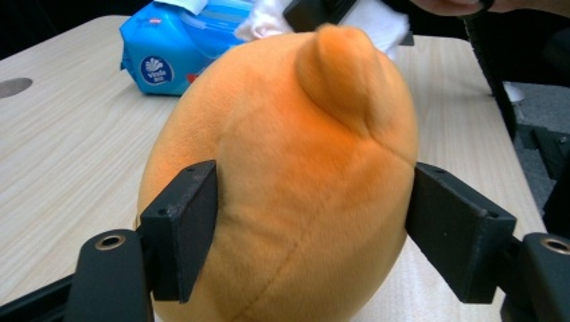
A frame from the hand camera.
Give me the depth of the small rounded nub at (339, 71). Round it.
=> 8 centimetres.
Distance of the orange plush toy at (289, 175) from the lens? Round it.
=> 8 centimetres.
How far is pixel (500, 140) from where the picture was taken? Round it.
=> 24 centimetres.
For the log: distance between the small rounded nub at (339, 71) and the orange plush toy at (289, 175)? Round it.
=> 3 centimetres.
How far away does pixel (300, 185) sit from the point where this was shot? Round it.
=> 8 centimetres.
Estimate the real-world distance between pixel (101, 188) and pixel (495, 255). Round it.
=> 24 centimetres.
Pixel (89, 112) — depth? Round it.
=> 29 centimetres.
